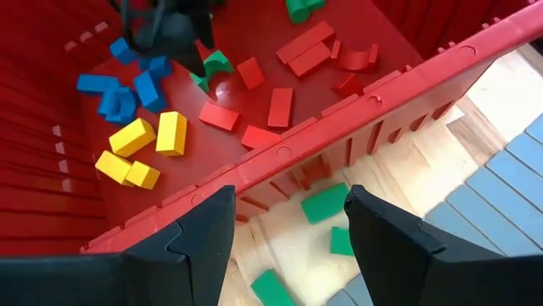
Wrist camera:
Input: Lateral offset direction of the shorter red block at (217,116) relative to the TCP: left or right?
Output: Left.
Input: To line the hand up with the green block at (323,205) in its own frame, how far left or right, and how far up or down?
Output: Move 5.7cm to the right and 13.2cm down.
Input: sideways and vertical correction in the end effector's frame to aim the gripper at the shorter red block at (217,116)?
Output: It's 9.1cm to the left and 4.2cm down.
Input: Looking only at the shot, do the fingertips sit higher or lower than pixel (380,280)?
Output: The fingertips are higher in the shot.
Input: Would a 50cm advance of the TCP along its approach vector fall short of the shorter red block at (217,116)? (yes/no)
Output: No
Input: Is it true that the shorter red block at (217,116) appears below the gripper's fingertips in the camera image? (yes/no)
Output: No.
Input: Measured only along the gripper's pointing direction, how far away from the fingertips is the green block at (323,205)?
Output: 20.7cm.
